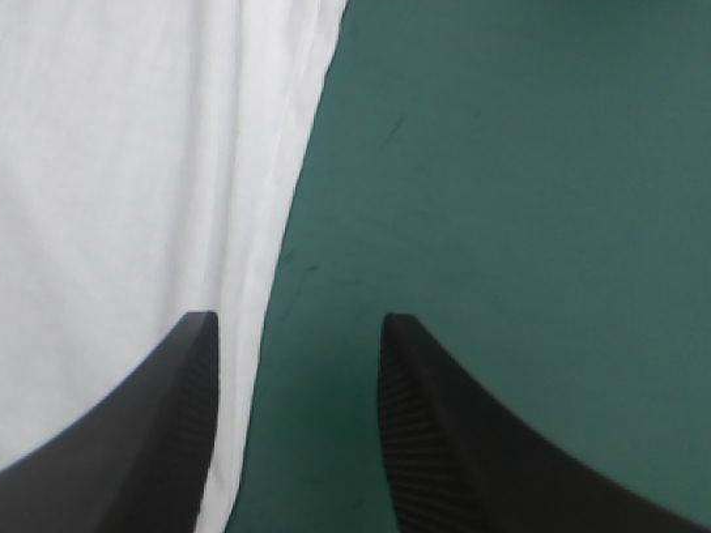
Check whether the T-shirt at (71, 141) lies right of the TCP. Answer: no
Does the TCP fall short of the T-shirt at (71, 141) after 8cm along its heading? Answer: yes
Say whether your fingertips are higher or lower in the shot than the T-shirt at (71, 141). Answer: lower
